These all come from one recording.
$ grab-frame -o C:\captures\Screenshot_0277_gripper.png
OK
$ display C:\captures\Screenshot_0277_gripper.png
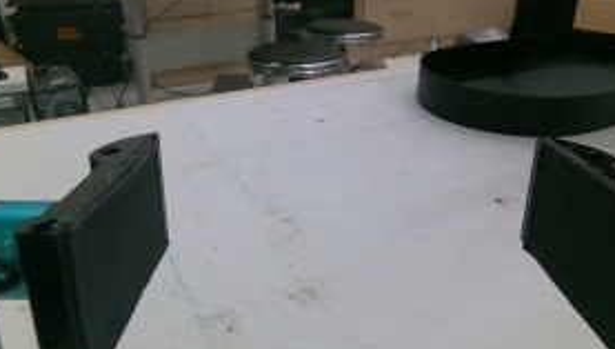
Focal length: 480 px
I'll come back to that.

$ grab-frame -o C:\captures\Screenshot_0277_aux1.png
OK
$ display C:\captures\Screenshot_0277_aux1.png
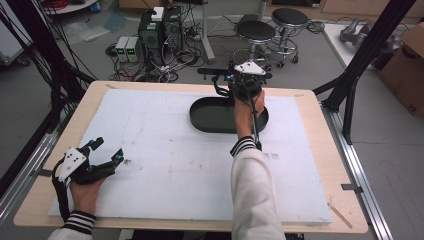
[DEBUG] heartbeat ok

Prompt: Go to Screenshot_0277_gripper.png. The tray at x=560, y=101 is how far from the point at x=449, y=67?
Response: 0.144 m

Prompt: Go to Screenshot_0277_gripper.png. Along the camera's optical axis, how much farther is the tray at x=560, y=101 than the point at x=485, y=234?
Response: 0.093 m

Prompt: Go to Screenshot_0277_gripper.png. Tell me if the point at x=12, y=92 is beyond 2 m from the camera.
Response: no

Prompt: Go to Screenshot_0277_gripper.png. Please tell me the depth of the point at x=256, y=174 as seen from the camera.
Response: 0.299 m

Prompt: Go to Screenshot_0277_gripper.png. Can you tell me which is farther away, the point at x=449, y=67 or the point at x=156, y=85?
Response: the point at x=156, y=85

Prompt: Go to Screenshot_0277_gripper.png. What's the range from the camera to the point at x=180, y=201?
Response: 0.273 m

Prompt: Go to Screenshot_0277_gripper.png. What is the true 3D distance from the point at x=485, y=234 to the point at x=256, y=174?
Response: 0.136 m

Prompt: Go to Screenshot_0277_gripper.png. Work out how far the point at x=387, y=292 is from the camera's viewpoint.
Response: 0.206 m

